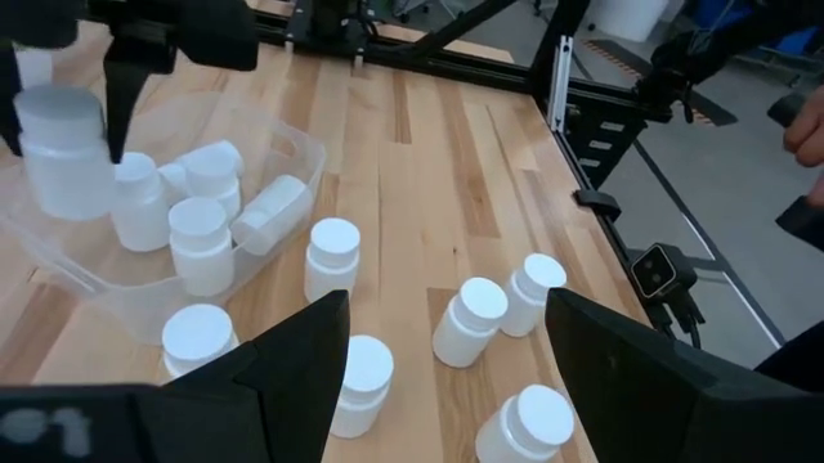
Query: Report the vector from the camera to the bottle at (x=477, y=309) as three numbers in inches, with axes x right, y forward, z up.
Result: (1.7, 11.3, -2.0)
